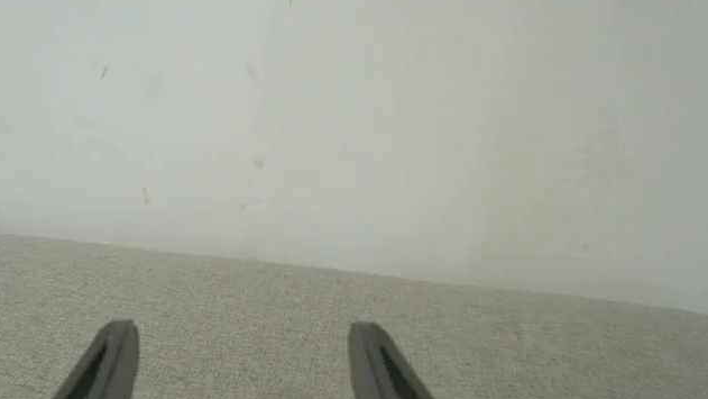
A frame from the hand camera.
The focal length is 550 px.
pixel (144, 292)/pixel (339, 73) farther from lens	Pixel (339, 73)
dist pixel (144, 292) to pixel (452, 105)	12.2in
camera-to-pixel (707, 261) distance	22.4in
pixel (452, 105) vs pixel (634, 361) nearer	Pixel (634, 361)
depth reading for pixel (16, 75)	20.6in
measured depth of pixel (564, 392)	13.4in
